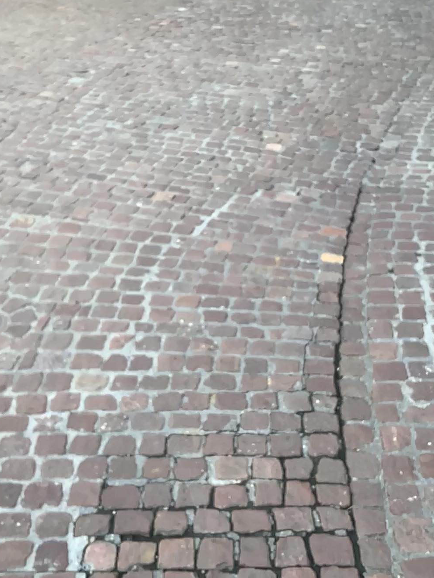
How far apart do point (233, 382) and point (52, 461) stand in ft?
2.07

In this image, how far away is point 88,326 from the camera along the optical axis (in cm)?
261

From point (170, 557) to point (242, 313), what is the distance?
111 cm

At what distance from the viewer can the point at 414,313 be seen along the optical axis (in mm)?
2642

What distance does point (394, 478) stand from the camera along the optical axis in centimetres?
196

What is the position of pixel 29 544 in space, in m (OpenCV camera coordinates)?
(-0.47, 0.64, 1.79)

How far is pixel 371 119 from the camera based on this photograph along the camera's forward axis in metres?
4.58

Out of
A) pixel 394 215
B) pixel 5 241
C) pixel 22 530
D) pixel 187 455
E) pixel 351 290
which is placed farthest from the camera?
pixel 394 215

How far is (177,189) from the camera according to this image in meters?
3.67

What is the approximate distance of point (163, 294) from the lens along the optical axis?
2800mm

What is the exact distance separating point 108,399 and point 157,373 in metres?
0.20

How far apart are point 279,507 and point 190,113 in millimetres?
3343

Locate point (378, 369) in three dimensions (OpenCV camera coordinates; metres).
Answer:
(0.54, 0.27, 2.37)

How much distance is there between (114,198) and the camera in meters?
3.56

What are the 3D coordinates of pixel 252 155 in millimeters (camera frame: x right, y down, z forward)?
(207, -767, 4070)

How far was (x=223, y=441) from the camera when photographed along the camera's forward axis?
210 cm

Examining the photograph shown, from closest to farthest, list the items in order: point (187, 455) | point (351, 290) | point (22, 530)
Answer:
point (22, 530) → point (187, 455) → point (351, 290)

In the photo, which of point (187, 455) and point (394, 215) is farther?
point (394, 215)

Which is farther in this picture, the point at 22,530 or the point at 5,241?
the point at 5,241

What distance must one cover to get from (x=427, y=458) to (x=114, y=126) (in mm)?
3153

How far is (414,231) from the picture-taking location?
323 cm

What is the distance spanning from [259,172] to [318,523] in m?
2.38
